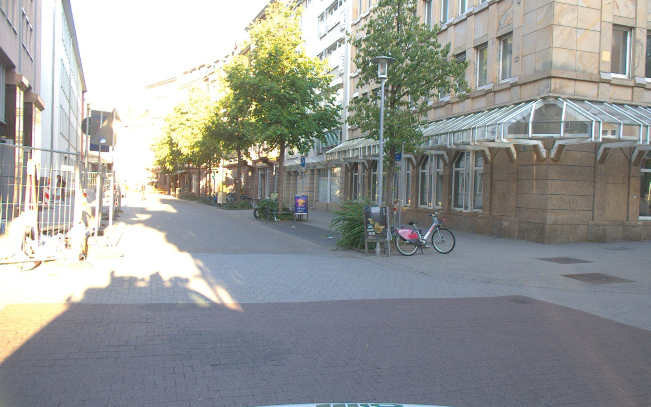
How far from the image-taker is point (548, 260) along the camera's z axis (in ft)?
43.0

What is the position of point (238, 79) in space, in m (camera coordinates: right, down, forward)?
(-4.67, -5.82, 27.73)

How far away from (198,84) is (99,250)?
148 ft

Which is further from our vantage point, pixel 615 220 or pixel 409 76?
pixel 615 220

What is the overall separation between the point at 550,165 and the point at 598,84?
308 centimetres

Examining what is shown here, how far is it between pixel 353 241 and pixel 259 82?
47.4 ft

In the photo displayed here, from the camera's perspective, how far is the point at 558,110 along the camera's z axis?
55.1ft

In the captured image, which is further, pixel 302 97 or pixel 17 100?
pixel 302 97

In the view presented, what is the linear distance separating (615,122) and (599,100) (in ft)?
5.56

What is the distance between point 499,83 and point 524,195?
13.7ft

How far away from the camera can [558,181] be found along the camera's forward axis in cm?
1697

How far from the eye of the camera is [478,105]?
67.4ft

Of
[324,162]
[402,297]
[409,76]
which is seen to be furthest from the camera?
[324,162]

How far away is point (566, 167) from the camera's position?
17.1 m

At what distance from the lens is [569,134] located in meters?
15.7

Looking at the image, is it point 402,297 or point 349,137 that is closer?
point 402,297

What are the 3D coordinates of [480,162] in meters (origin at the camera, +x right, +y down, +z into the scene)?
(5.80, -1.39, 21.13)

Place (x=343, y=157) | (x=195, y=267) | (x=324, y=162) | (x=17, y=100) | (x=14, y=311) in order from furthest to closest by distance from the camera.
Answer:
(x=324, y=162)
(x=343, y=157)
(x=17, y=100)
(x=195, y=267)
(x=14, y=311)

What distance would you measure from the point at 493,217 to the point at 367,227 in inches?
275

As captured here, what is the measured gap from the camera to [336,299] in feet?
26.1

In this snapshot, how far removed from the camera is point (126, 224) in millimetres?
21196

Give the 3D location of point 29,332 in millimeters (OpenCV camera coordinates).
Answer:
(-3000, 1259, 5450)

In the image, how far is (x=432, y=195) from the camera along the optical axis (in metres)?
23.8
